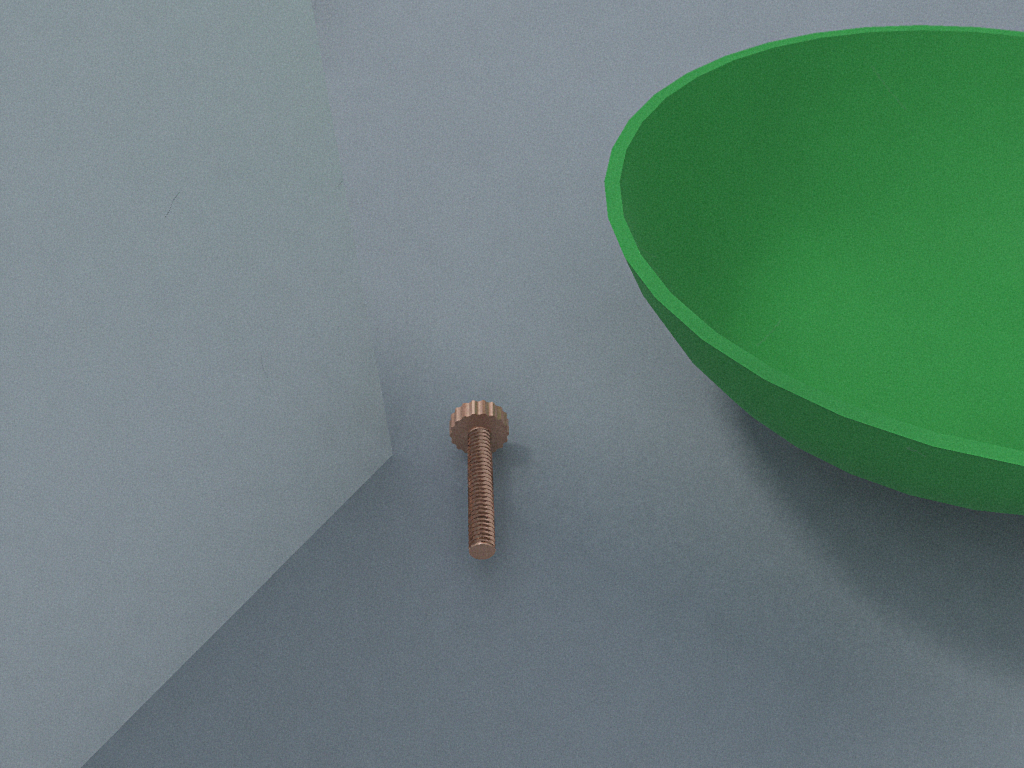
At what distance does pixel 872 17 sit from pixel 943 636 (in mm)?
258

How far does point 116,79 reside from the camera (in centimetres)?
12.2

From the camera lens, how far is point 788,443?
0.674 ft

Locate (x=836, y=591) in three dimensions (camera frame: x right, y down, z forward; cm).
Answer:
(5.8, 3.7, 17.9)

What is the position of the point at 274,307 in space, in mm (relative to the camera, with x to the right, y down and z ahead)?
(-38, -12, 161)

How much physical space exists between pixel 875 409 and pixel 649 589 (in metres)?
0.064

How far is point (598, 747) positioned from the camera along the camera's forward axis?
159 mm

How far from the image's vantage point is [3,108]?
111 mm

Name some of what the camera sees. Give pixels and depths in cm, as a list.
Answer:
- bolt (479, 441): 19.9 cm

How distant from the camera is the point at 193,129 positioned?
0.442 ft

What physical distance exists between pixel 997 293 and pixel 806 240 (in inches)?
1.75

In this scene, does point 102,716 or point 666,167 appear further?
point 666,167

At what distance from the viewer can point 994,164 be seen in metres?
0.244

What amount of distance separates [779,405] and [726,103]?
0.104 metres

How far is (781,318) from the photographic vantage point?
0.748 feet

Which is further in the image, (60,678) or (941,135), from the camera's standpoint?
(941,135)

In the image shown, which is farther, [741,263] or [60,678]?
[741,263]

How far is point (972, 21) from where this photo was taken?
349 mm
